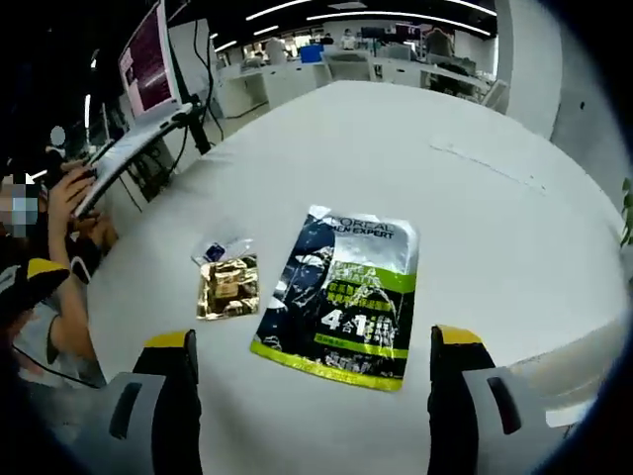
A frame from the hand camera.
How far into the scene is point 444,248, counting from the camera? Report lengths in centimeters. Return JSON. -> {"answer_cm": 17.9}
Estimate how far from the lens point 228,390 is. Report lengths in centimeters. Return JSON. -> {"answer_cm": 12.6}
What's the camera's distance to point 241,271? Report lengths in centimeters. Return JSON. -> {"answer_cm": 19.7}
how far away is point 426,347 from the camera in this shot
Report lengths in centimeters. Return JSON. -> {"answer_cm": 12.7}
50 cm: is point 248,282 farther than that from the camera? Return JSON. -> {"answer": false}
